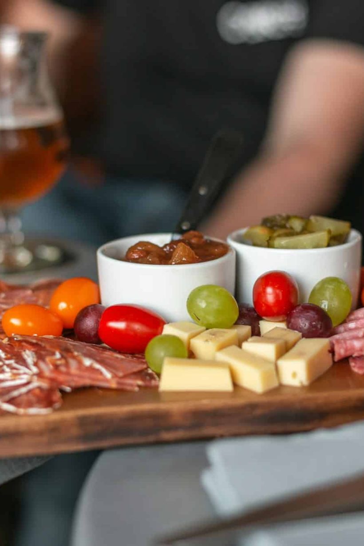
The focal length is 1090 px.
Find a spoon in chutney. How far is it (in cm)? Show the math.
Position in the image: (210, 179)
Edges: (174, 239), (234, 130)
Size in the image = sqrt((234 - 174)^2 + (239 - 130)^2) = 124 px
True size: about 7.9 cm
Depth = focal length * true size / size in the image = 1090 * 7.9 / 124 = 69.4 cm
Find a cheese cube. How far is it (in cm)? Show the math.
Position in the image: (195, 375)
Edges: (161, 373), (231, 377)
Size in the image = sqrt((231 - 161)^2 + (377 - 373)^2) = 70 px
True size: about 3.5 cm
Depth = focal length * true size / size in the image = 1090 * 3.5 / 70 = 54.5 cm
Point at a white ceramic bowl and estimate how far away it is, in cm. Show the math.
Position in the image: (157, 278)
Edges: (99, 274), (235, 282)
Size in the image = sqrt((235 - 99)^2 + (282 - 274)^2) = 136 px
True size: about 7.7 cm
Depth = focal length * true size / size in the image = 1090 * 7.7 / 136 = 61.7 cm
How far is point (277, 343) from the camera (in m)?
0.560
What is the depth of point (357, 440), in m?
0.504
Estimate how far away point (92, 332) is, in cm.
61.1
